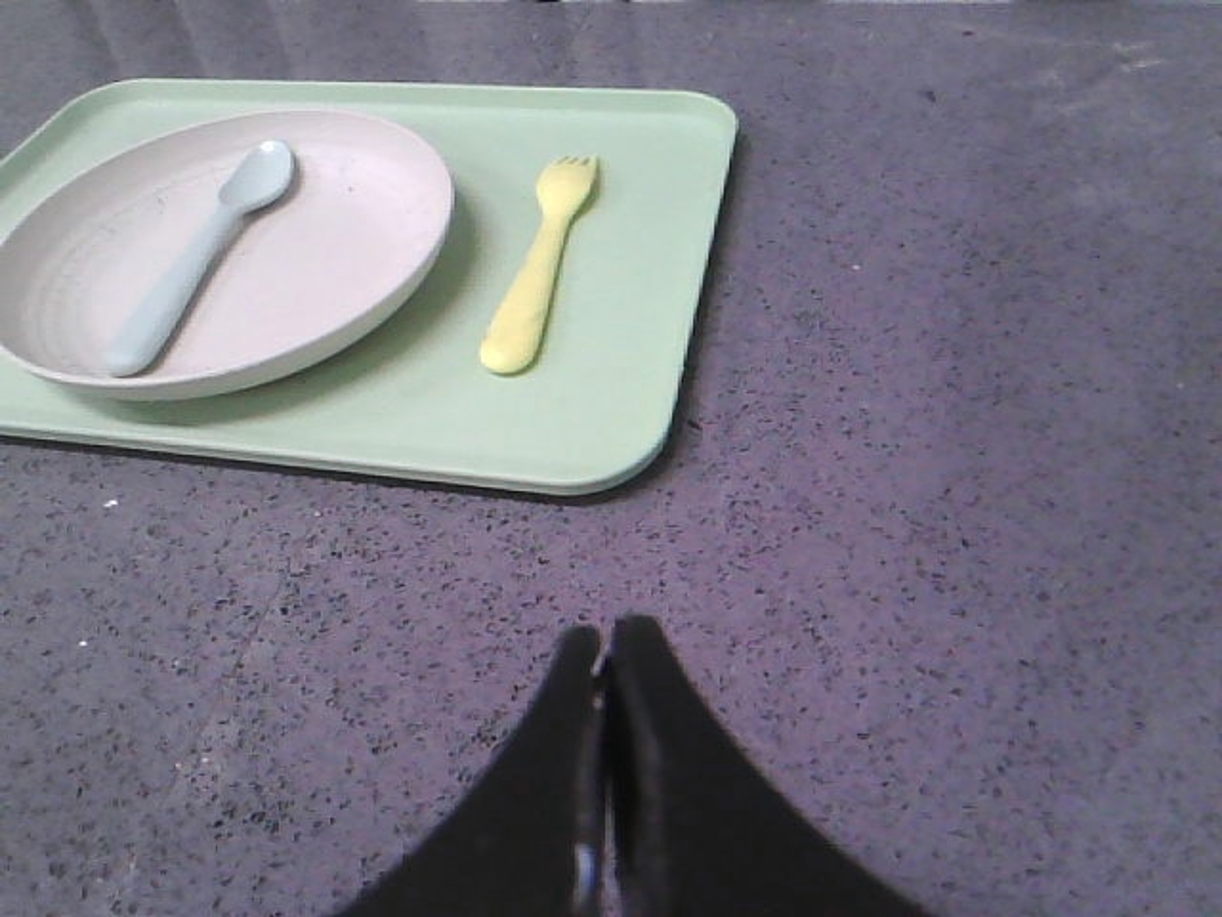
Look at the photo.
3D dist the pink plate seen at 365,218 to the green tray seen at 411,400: 0.126 m
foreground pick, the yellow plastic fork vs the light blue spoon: the yellow plastic fork
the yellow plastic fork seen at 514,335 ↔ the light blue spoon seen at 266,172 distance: 0.180 m
